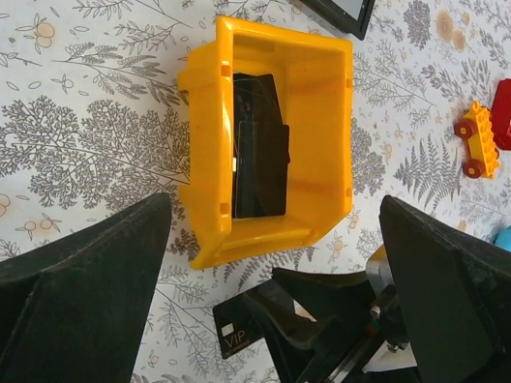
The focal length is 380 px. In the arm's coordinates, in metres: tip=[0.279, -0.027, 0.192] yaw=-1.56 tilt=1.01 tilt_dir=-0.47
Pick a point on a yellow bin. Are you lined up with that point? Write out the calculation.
Yellow bin: pixel (311, 66)
Where the gripper would land if it went straight down: (139, 175)
Offset right in the picture ≈ 0.134 m
Offset up in the picture ≈ 0.094 m
Picture right, in the arm's axes = (cos(yaw), sin(yaw)) = (cos(-1.56), sin(-1.56)) = (0.011, -1.000)
Picture up, in the arm's axes = (-sin(yaw), cos(yaw)) = (1.000, 0.011)
Move = offset right · picture right + offset up · picture up = 0.134 · (0.011, -1.000) + 0.094 · (1.000, 0.011) = (0.095, -0.133) m
Goal = tip + move = (0.279, -0.027) + (0.095, -0.133) = (0.374, -0.160) m
Distance to move = √(0.095² + (-0.133)²) = 0.163 m
Lined up (within 0.02 m)? 0.163 ≥ 0.02, so no
